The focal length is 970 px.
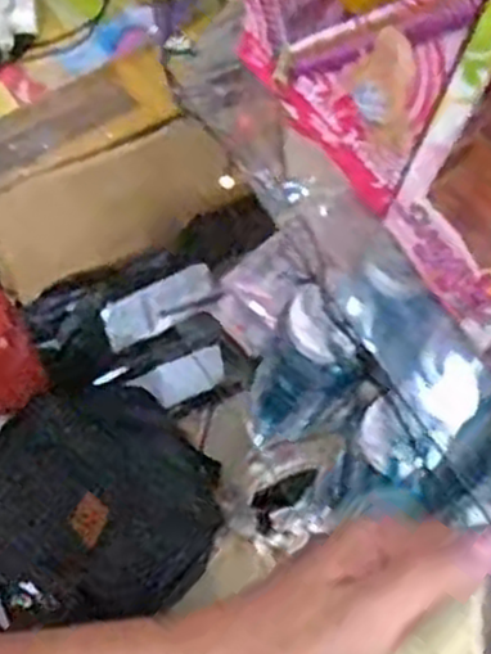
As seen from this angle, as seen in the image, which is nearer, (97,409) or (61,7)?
(61,7)

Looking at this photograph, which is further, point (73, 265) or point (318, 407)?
point (73, 265)

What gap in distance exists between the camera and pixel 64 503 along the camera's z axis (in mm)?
1389

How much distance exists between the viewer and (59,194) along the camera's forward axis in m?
1.075

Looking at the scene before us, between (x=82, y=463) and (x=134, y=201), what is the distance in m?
0.447

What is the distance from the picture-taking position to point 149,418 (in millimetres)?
1398

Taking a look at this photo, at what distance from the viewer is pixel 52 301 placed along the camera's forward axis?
118.3cm

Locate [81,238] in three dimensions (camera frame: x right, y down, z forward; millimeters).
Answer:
(-191, -102, 1129)

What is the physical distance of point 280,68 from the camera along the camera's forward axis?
577mm

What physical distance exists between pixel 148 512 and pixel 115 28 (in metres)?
0.686

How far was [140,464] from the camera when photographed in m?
1.406

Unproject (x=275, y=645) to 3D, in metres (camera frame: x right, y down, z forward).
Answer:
(0.011, 0.116, 0.351)

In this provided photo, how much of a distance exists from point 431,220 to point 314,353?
8.48 inches

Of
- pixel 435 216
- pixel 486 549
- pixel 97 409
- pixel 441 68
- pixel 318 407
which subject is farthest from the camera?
pixel 97 409

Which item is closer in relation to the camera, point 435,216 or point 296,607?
point 296,607

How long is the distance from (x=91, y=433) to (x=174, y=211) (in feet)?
1.292

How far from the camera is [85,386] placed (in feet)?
4.370

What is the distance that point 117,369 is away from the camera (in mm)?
1337

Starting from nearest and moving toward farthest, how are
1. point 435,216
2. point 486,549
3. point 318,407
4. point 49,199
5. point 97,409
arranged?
1. point 486,549
2. point 435,216
3. point 318,407
4. point 49,199
5. point 97,409

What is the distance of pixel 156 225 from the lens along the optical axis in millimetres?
1146

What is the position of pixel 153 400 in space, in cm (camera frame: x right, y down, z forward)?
(-13.2, 10.6, 138.7)

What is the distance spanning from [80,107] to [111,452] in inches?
20.63

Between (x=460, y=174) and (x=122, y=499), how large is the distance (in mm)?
976
